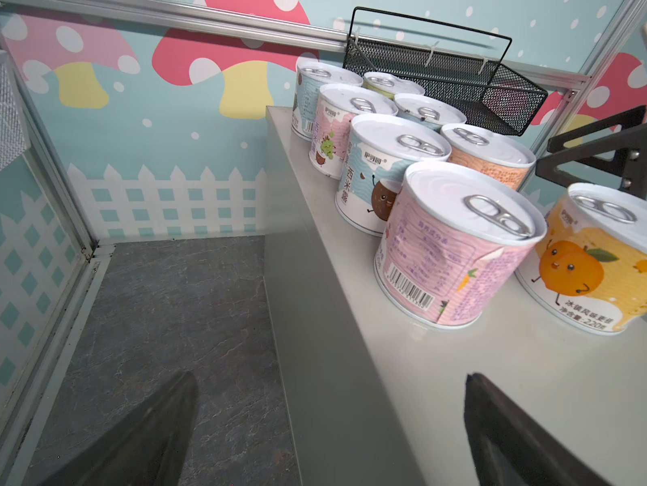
How far would my fingertips travel in a straight line to get to the pink-labelled can at pixel x=462, y=231?
a: 229 millimeters
b: 83 millimeters
c: 380 millimeters
d: 138 millimeters
-> b
Say the move that gets the fingers lined up with the yellow-orange can at pixel x=619, y=254.
a: 157 millimeters to the right and 14 millimeters up
b: 157 millimeters to the left and 14 millimeters up
-> a
How far past the fingertips, in the pointing direction, is the yellow-orange can at pixel x=619, y=254?
a: 62 millimeters
b: 128 millimeters
-> a
